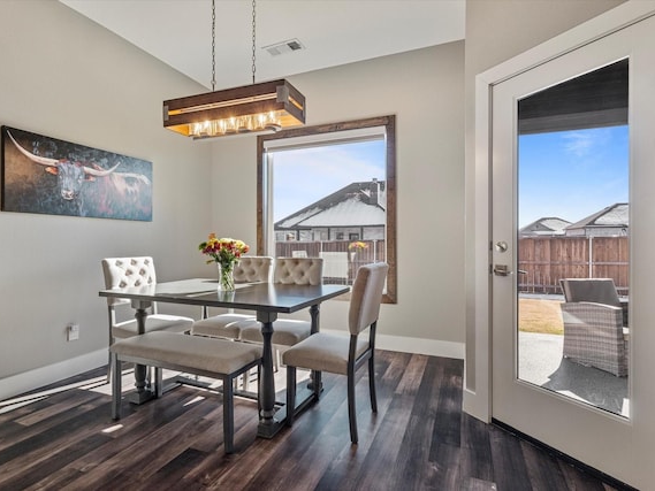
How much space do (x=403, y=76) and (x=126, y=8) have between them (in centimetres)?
257

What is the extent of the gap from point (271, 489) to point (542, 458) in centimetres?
142

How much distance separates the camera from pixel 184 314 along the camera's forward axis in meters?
4.41

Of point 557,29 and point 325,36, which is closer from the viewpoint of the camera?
point 557,29

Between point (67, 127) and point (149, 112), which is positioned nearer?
point (67, 127)

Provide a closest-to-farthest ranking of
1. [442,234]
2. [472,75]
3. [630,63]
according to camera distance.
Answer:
[630,63]
[472,75]
[442,234]

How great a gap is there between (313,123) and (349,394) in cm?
309

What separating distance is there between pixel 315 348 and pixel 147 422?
1.18 meters

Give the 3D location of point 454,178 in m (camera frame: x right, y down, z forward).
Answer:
(1.25, -0.66, 3.60)

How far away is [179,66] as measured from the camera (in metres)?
3.93

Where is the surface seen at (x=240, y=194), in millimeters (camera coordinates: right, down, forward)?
(-1105, -640, 4615)

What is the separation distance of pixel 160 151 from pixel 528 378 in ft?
13.0

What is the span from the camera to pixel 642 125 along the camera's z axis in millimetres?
1642

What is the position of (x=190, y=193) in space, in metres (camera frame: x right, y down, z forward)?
(-1.66, -0.63, 4.42)

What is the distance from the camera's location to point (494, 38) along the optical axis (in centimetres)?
235

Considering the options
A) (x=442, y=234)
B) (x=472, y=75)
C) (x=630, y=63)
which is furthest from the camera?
(x=442, y=234)

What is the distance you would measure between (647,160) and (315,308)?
216 centimetres

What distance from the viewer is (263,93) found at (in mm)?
2257

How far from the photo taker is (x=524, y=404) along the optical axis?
6.96 ft

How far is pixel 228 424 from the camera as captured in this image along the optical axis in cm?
197

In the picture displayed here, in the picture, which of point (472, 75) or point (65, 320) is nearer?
point (472, 75)

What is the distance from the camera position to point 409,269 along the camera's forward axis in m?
3.81

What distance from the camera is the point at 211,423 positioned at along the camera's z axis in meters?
2.30
